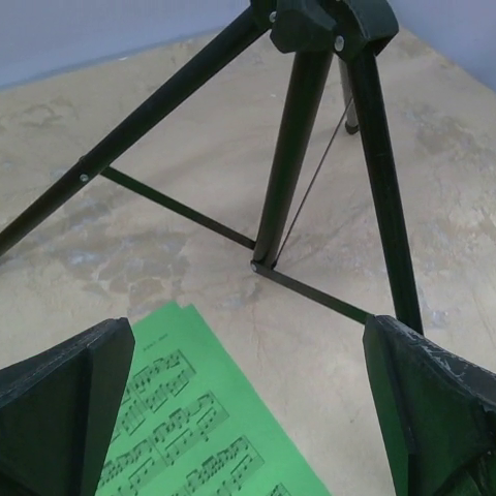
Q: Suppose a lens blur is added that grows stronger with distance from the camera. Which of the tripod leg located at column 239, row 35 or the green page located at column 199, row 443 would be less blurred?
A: the tripod leg
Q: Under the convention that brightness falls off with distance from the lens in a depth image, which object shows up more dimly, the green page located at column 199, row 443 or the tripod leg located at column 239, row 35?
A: the green page
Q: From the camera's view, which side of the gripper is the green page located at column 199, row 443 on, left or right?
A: left
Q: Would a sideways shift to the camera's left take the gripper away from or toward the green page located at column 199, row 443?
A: toward
